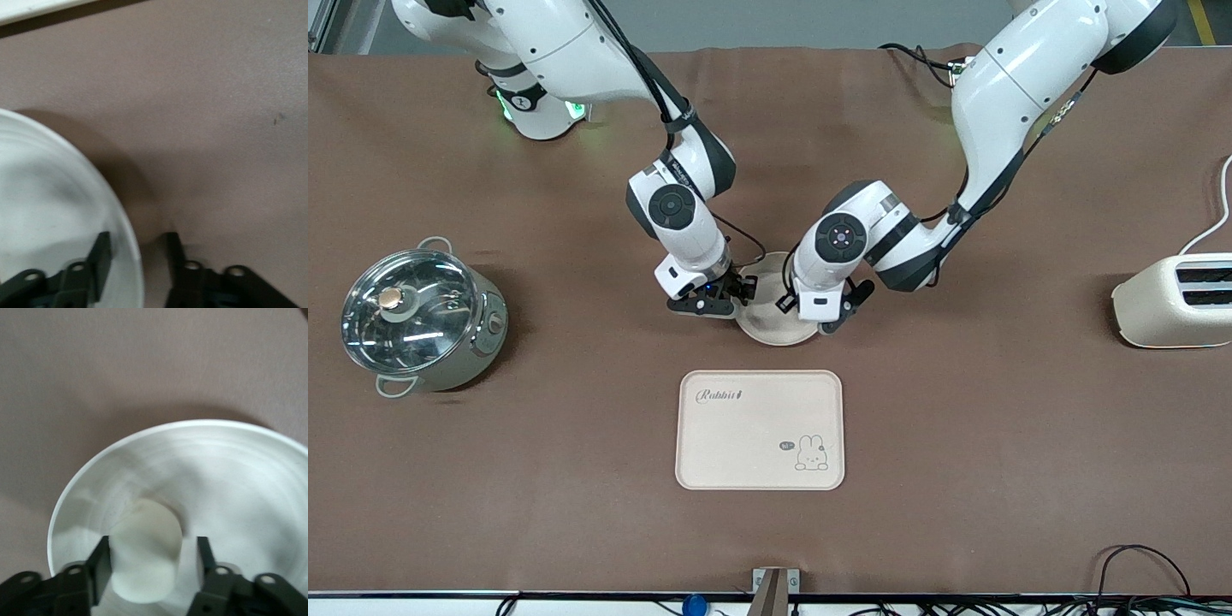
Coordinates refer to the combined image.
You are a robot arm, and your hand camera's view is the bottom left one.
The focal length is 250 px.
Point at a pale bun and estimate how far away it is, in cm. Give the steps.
Position in the image: (146, 555)
Opposite edges: (145, 498), (145, 603)
Apparent span = 603 − 498 = 105 px
True span ≈ 6.1 cm
Distance = focal length × true span / apparent span = 250 × 6.1 / 105 = 14.5 cm
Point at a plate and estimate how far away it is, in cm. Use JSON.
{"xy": [252, 495], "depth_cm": 16.2}
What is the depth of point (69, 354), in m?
0.143
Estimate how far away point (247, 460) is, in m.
0.151
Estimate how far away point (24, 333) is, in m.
0.139
